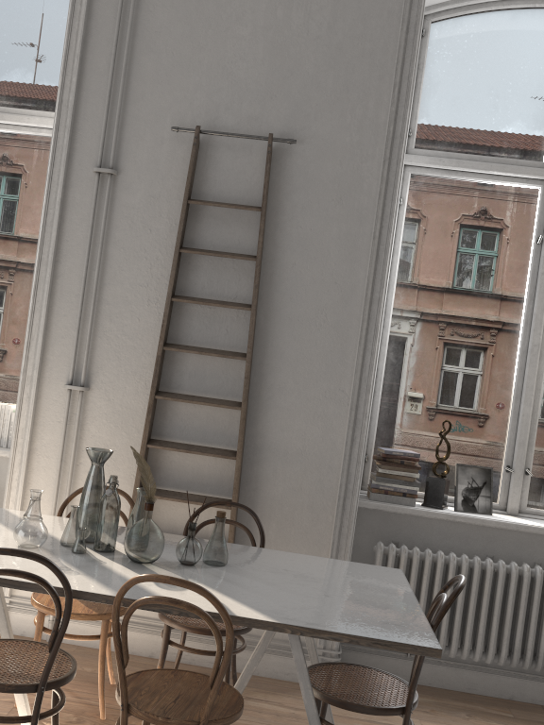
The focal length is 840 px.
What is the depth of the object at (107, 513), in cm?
334.5
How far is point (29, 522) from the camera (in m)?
3.178
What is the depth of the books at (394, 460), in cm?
464.4
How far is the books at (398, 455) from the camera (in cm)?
464.2
